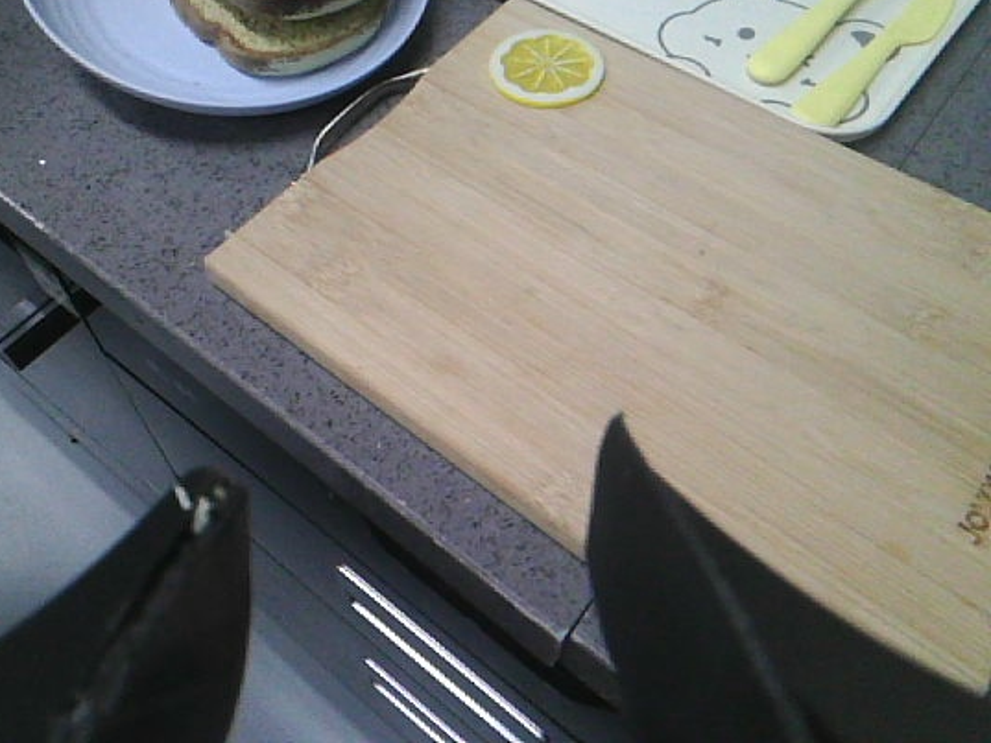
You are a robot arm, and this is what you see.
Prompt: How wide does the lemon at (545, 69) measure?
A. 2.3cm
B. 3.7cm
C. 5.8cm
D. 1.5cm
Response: C

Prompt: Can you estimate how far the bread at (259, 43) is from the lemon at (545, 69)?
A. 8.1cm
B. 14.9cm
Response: B

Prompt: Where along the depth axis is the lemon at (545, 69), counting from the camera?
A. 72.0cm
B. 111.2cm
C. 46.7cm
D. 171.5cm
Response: C

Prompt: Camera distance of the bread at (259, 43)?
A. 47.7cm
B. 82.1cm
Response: A

